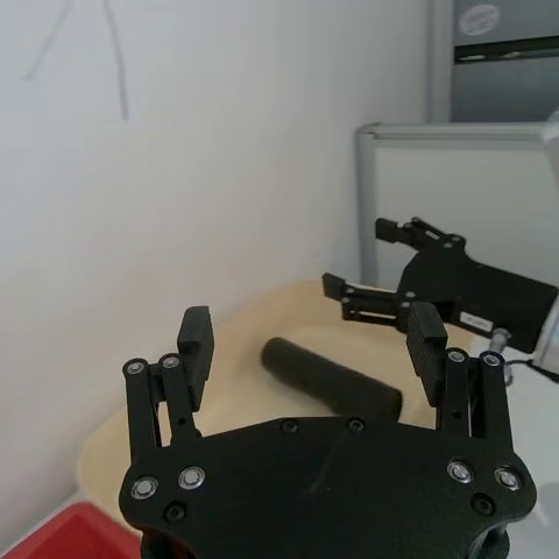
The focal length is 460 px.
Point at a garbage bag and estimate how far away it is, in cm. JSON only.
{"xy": [332, 380], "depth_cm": 48.3}
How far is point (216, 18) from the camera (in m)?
0.419
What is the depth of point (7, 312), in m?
0.343
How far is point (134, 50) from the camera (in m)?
0.361
